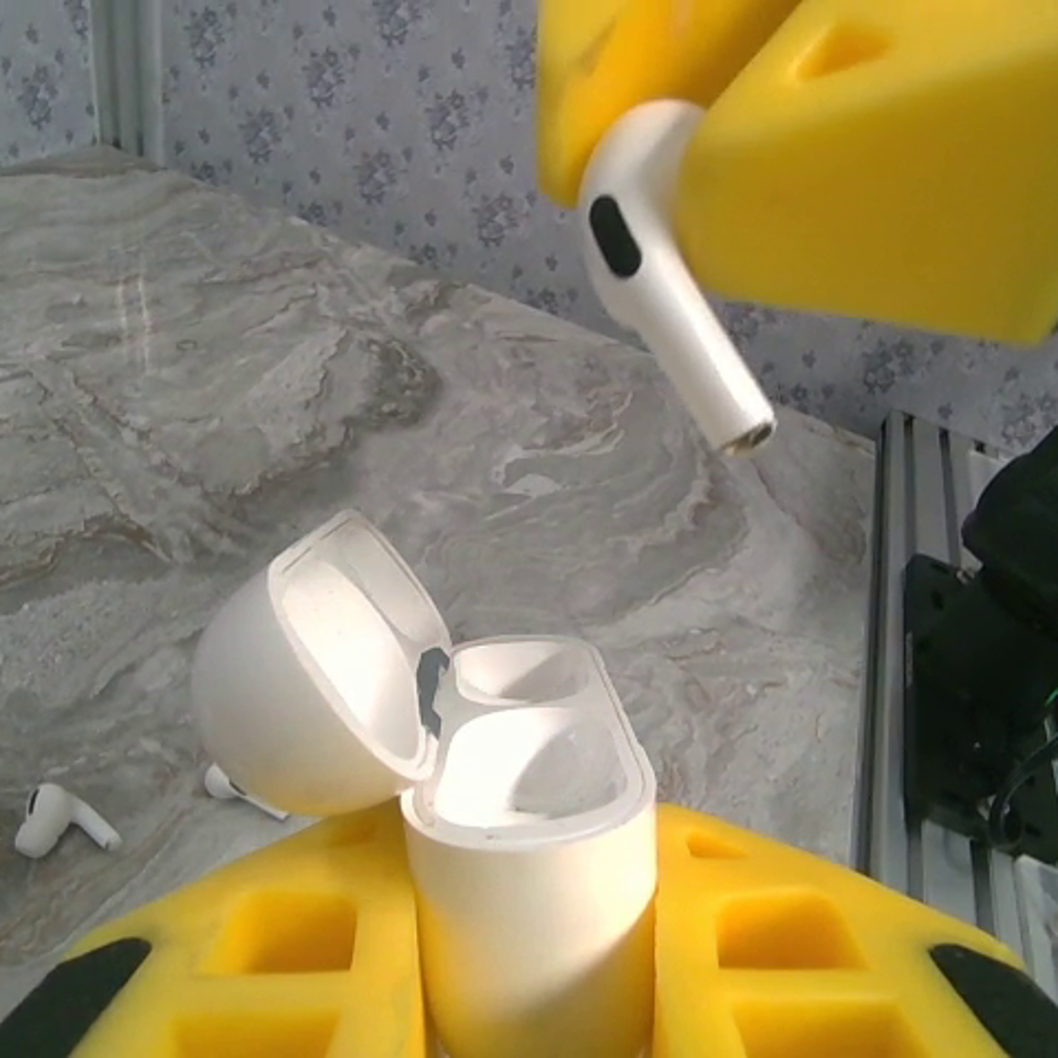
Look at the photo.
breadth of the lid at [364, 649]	2 cm.
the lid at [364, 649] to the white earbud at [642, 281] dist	4 cm.
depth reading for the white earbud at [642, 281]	7 cm.
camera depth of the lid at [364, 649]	8 cm.
